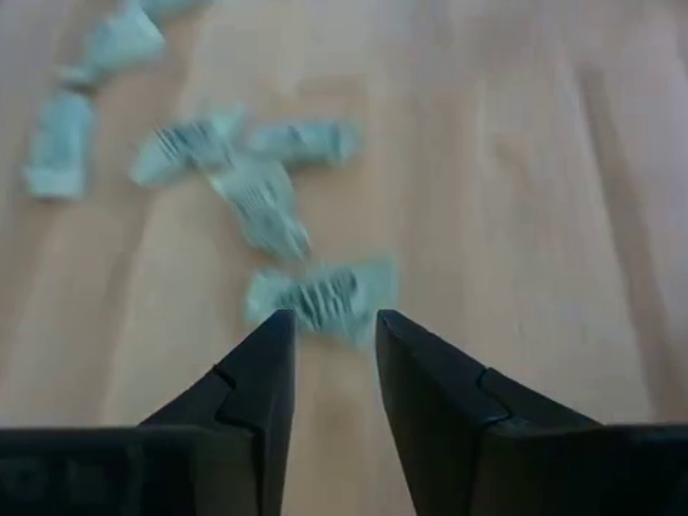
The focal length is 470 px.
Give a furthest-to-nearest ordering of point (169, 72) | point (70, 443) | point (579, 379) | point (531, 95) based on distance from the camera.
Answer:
point (169, 72) → point (531, 95) → point (579, 379) → point (70, 443)

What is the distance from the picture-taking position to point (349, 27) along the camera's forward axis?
22.9 centimetres

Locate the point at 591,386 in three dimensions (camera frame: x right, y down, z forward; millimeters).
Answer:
(75, 39, 149)

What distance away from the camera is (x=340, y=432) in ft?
0.479

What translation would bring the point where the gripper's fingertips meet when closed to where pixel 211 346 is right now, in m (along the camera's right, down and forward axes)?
(-0.047, 0.013, 0.051)

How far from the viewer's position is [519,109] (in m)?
0.200

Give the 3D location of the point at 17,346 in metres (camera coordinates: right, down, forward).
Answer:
(-0.122, 0.033, 0.164)

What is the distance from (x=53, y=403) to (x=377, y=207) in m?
0.136

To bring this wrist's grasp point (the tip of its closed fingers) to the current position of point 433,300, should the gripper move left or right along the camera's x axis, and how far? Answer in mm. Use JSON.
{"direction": "right", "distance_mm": 30}

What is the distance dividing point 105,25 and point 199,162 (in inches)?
4.25

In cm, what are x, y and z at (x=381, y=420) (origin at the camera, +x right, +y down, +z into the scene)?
(1.1, 5.0, 14.7)

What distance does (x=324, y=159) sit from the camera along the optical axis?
183 mm

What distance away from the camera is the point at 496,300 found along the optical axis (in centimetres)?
16.3

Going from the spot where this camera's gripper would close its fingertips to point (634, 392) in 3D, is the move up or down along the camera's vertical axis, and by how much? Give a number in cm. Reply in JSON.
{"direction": "down", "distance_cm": 2.2}

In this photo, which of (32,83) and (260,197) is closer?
(260,197)

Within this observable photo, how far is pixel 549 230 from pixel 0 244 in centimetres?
21.9

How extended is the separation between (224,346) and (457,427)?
0.110m

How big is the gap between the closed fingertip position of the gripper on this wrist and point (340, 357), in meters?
0.049

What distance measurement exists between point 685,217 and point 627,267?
30 millimetres

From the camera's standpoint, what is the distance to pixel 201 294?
0.169 metres

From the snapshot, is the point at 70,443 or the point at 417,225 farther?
the point at 417,225

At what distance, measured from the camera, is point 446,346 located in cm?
8.7

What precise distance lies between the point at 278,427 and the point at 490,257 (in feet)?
0.379

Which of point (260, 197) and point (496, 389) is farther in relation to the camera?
point (260, 197)

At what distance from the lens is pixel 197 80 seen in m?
0.220

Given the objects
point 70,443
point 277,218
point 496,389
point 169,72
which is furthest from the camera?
point 169,72

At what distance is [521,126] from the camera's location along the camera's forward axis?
0.643 ft
